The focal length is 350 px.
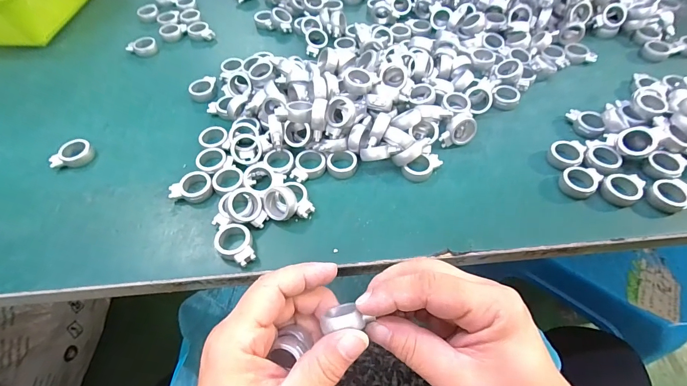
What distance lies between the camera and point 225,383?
0.555ft

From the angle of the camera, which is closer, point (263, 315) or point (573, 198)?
point (263, 315)

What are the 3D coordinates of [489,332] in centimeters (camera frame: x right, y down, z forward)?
(7.1, 6.8, 17.0)

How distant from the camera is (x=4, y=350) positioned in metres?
0.655

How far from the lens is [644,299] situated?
47.4 centimetres

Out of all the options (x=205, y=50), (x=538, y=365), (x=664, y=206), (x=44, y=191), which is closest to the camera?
(x=538, y=365)

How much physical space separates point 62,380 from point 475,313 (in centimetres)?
93.1

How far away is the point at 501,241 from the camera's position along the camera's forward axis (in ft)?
0.849

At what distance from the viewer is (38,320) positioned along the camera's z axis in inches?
28.54

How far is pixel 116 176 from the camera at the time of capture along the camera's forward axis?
30.3 cm

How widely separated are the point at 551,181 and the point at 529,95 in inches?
4.28

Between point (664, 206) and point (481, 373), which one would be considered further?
point (664, 206)

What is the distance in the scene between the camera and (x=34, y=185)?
0.297 meters

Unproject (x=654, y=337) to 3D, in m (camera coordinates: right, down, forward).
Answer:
(0.421, 0.196, 0.470)

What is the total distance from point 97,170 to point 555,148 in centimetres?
39.7

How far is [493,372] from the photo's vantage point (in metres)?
0.165

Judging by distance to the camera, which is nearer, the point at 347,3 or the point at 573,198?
the point at 573,198

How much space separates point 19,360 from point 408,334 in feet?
2.763

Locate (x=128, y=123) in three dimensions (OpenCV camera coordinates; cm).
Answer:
(-21.0, -6.8, 34.0)

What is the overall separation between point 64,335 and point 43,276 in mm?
676

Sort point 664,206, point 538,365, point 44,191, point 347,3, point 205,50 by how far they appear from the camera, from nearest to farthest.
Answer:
point 538,365 < point 664,206 < point 44,191 < point 205,50 < point 347,3

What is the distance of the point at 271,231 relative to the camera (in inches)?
10.50

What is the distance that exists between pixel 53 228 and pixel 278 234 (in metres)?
0.178
